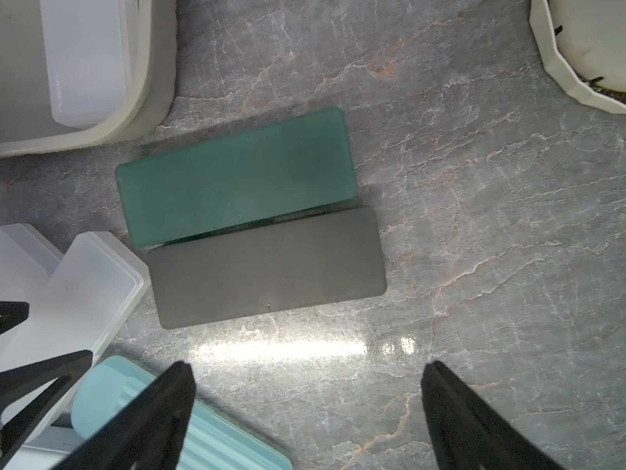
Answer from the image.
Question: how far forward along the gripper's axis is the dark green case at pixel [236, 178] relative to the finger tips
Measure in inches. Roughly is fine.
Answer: 5 inches

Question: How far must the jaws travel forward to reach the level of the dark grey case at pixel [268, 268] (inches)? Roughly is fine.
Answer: 4 inches

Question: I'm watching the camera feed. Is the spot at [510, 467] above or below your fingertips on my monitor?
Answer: below

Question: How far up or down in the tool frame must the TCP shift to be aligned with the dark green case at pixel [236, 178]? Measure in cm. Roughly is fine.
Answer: 3 centimeters up

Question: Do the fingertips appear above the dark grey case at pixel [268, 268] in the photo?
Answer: no

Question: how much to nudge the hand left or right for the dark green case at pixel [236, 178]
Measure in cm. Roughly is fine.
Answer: 5 centimeters left

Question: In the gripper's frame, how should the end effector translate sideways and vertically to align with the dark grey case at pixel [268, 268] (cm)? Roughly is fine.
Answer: 3 centimeters left; 3 centimeters down

